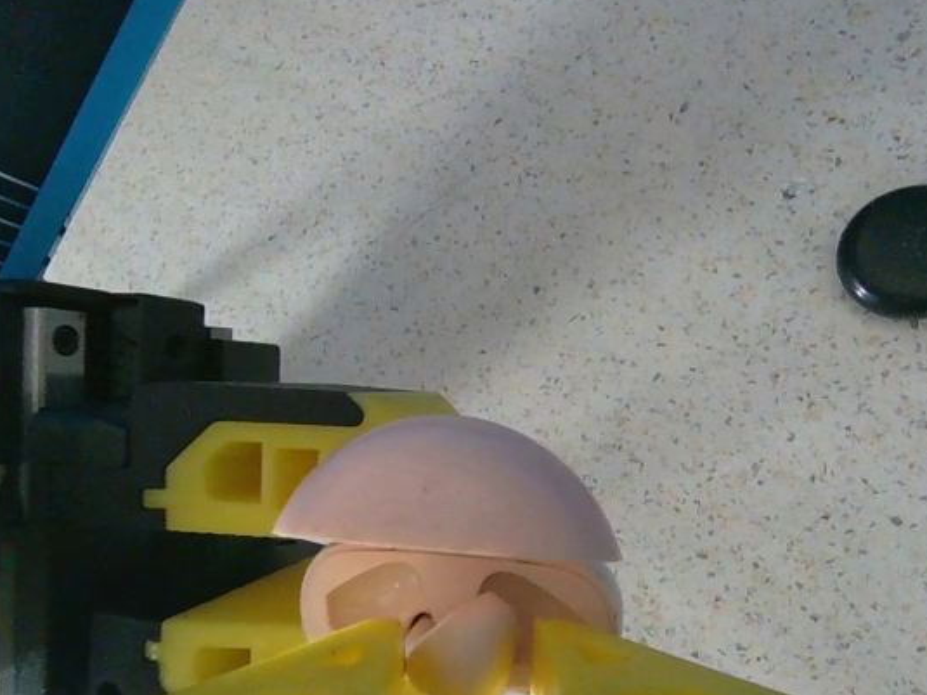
Going left to right through the image, is the peach earbud at <470, 650> the first of the peach earbud at <470, 650> and the round black puck you would count? Answer: yes
Which horizontal direction in the camera image points from the round black puck toward the peach earbud at <470, 650>: left or right? Answer: left
Would the lens need a shorter focus distance for the peach earbud at <470, 650> than for the round black puck? Answer: yes
